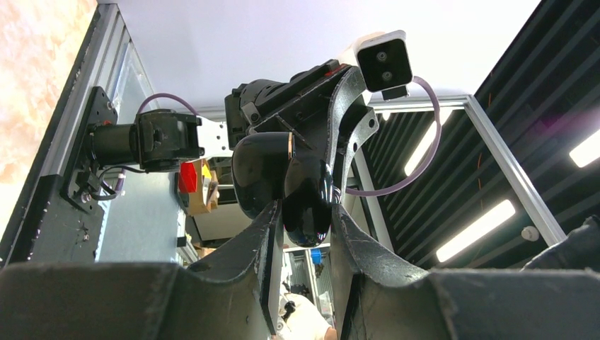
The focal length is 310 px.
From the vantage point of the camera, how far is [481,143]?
100.42 inches

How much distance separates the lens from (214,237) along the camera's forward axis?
447.7 cm

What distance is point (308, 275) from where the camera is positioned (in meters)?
3.759

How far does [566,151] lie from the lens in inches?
76.71

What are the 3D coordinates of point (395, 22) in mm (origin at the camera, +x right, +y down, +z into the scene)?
(212, -346, 713)

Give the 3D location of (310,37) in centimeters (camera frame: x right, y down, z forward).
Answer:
(1.2, -30.8, 71.2)

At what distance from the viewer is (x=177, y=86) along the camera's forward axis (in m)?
0.768

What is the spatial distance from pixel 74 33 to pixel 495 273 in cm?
57.8

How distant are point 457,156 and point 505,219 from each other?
775mm

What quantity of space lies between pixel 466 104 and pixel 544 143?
1.585 meters

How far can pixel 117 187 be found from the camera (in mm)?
504

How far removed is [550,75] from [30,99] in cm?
260.3

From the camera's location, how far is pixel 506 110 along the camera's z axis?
2.352 metres

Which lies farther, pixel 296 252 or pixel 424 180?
pixel 296 252

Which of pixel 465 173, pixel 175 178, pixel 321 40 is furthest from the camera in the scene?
pixel 465 173

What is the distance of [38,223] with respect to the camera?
1.097ft

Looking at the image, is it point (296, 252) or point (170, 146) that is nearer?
point (170, 146)

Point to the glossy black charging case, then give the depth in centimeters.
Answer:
(309, 195), 12.6 centimeters
